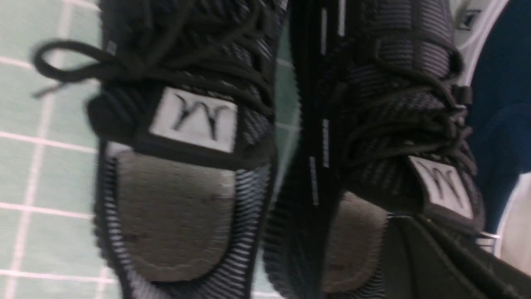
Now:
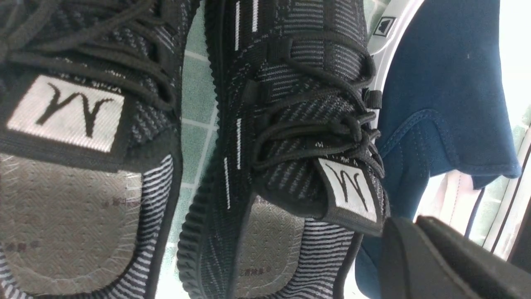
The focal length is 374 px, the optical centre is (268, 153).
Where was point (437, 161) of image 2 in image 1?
[529, 157]
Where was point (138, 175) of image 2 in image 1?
[232, 173]
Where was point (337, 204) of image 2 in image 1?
[432, 201]
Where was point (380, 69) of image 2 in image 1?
[467, 63]
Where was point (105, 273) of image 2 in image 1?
[203, 262]
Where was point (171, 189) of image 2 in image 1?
[267, 186]
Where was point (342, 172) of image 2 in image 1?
[435, 169]
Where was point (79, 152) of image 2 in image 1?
[207, 153]
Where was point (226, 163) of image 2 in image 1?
[312, 162]
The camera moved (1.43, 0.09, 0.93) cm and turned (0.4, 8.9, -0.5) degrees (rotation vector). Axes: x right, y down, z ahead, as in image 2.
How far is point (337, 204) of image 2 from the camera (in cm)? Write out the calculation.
In image 1: (432, 201)
Lens distortion: small
Without the rotation = (432, 201) rotated by (-0.4, -8.9, 0.5) degrees = (366, 202)
Shift in x = 366 − 337 = 29 px
Pixels from centre = 366 − 268 = 98 px
Depth = (focal length × move right − pixels from centre × move ahead) / shift = (374 × 1.43 − 98 × 0.93) / 29 = (534.82 − 91.14) / 29 = 443.68 / 29 = 15.3 cm
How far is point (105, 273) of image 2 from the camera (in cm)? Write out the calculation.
In image 1: (203, 262)
Lens distortion: small
Without the rotation = (203, 262) rotated by (-0.4, -8.9, 0.5) degrees = (140, 268)
Shift in x = 140 − 105 = 35 px
Pixels from centre = 140 − 268 = -128 px
Depth = (focal length × move right − pixels from centre × move ahead) / shift = (374 × 1.43 − (-128) × 0.93) / 35 = (534.82 − (-119.04)) / 35 = 653.86 / 35 = 18.7 cm
